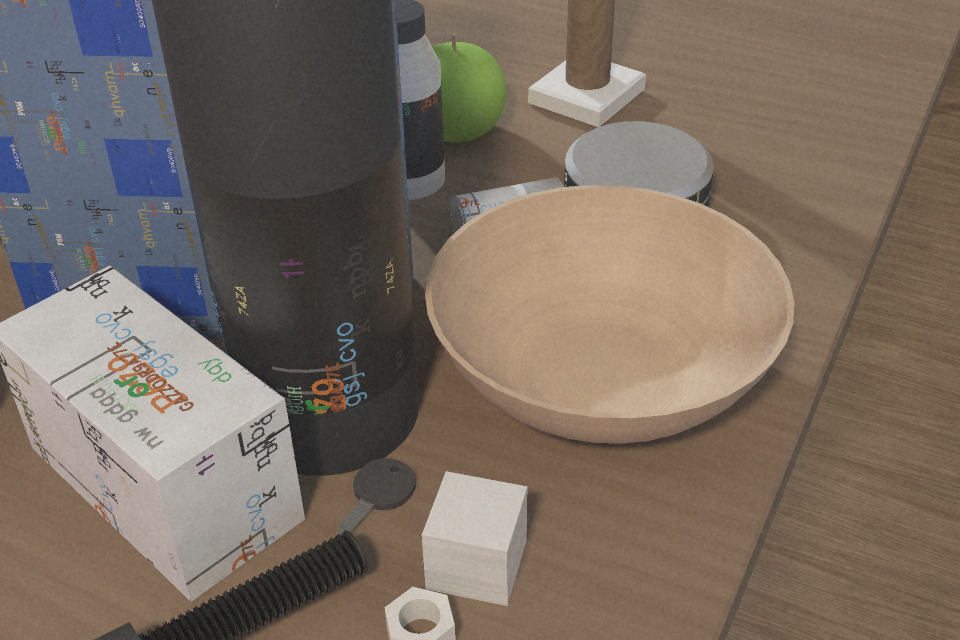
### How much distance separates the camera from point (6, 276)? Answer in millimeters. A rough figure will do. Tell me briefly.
The depth of point (6, 276) is 679 mm.

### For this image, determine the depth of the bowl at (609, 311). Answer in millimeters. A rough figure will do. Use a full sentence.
The z-distance from the camera to the bowl at (609, 311) is 639 mm.

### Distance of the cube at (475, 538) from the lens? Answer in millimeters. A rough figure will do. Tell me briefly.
The cube at (475, 538) is at a depth of 487 mm.

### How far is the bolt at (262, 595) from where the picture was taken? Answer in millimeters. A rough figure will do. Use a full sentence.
The distance between the camera and the bolt at (262, 595) comes out to 483 mm.

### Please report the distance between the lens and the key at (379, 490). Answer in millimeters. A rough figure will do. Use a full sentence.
The estimated depth of the key at (379, 490) from the camera is 549 mm.

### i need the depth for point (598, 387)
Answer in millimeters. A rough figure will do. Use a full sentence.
Seen from the camera, point (598, 387) lies at a depth of 598 mm.

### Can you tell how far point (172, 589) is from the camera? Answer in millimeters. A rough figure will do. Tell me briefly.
The camera sees point (172, 589) at a depth of 514 mm.

